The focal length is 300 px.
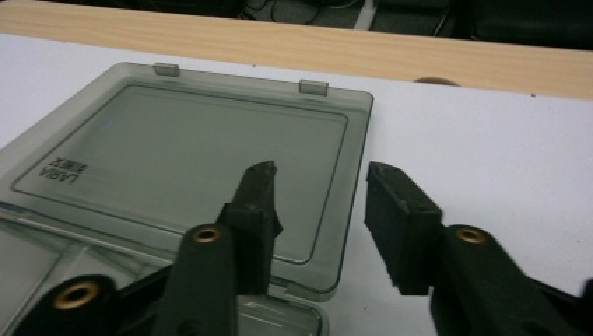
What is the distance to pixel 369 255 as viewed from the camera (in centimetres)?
15.1

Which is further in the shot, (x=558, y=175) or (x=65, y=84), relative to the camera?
(x=65, y=84)

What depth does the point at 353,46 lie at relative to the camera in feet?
0.93

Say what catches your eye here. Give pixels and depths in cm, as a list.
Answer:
- lid [203, 161]: 19.2 cm

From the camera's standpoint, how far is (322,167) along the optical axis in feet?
0.60

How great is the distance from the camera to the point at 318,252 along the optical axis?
0.499 feet

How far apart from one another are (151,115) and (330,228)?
0.15 m

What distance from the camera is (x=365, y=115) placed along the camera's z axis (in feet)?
0.67

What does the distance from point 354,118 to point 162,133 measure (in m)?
0.13

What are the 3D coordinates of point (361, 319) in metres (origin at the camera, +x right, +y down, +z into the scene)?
(0.030, 0.068, 0.135)

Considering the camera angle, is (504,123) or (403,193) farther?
(504,123)

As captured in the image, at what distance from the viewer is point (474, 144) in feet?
0.60

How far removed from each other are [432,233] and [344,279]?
0.271 ft

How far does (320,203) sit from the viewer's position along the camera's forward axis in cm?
16.9

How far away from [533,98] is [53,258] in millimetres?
300

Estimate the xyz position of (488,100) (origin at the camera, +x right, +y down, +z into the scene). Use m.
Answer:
(0.129, -0.045, 0.200)

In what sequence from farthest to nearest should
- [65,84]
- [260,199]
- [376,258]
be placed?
[65,84] > [376,258] > [260,199]

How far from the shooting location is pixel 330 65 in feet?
0.88
